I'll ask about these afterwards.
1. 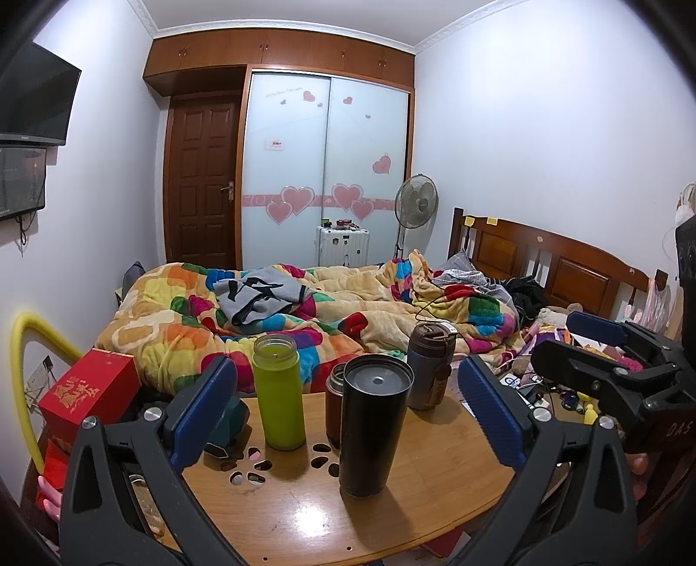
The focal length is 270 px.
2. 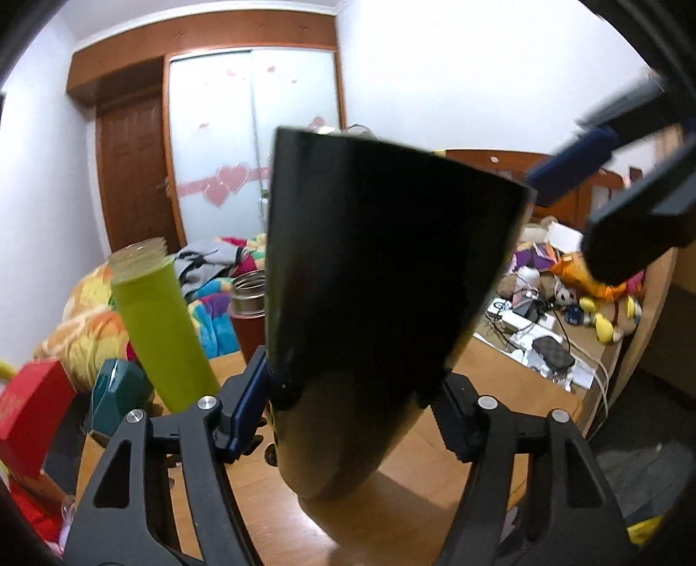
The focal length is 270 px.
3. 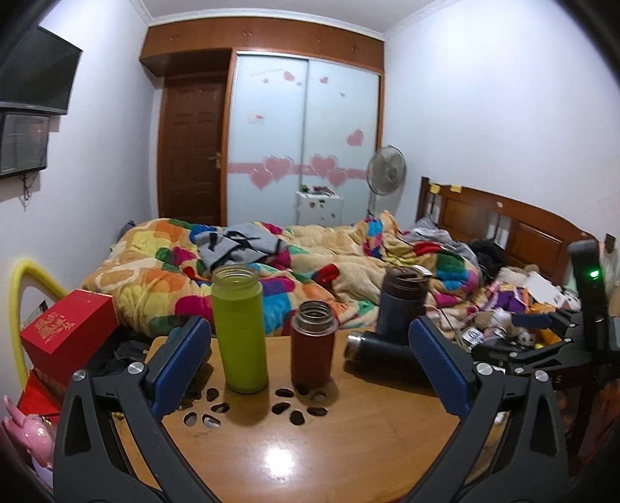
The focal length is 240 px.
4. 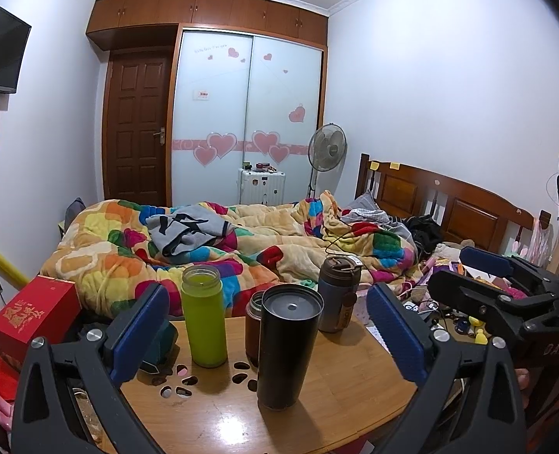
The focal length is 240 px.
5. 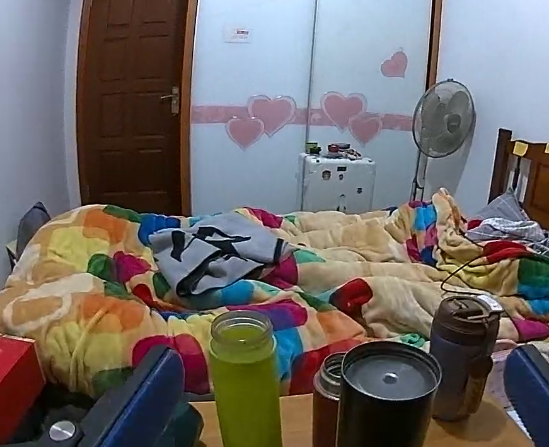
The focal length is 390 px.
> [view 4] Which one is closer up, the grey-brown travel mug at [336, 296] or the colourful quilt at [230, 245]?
The grey-brown travel mug
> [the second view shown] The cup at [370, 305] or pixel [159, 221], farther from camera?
Pixel [159, 221]
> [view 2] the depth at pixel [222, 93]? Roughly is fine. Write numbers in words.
One hundred fifty-seven centimetres
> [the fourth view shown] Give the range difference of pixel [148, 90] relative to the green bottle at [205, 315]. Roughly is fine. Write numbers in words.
One hundred seventy-nine centimetres
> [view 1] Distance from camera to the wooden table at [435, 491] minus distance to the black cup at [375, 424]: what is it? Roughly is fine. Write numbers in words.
Six centimetres
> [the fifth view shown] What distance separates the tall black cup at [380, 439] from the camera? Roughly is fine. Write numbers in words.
Twenty centimetres
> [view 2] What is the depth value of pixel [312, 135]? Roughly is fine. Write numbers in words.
Four centimetres
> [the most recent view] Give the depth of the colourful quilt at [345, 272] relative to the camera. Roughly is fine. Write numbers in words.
Ninety-four centimetres
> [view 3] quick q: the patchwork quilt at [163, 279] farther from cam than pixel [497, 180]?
No
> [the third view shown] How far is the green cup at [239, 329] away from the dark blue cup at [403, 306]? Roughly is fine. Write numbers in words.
Twenty-four centimetres
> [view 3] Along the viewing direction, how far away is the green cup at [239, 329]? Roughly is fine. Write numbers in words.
Twenty-five centimetres
